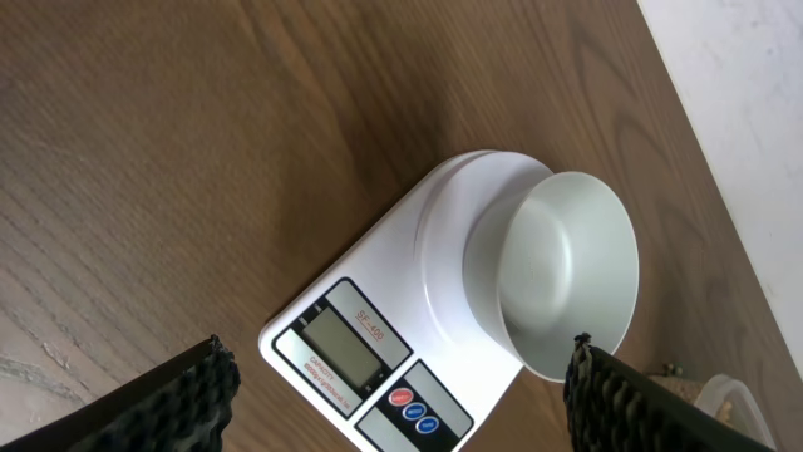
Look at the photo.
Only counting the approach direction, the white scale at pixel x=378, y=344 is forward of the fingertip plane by 12 centimeters.
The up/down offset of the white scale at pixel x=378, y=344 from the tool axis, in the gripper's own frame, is 10 centimeters down.
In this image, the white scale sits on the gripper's left.
